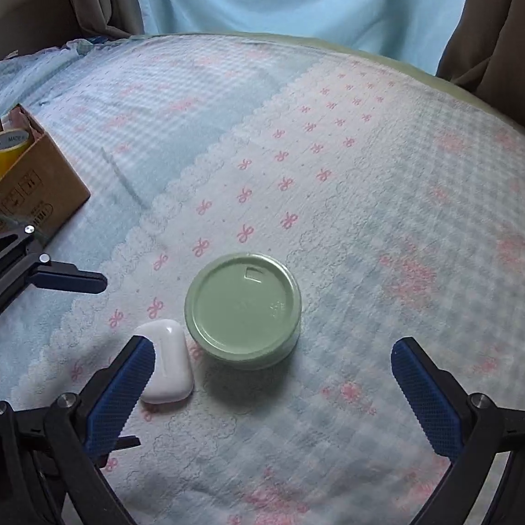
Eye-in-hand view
Horizontal move in the image needed to bring the pale green lid to the cardboard box at x=41, y=191: left.
Vertical direction of the pale green lid from the cardboard box at x=41, y=191 in the frame: down
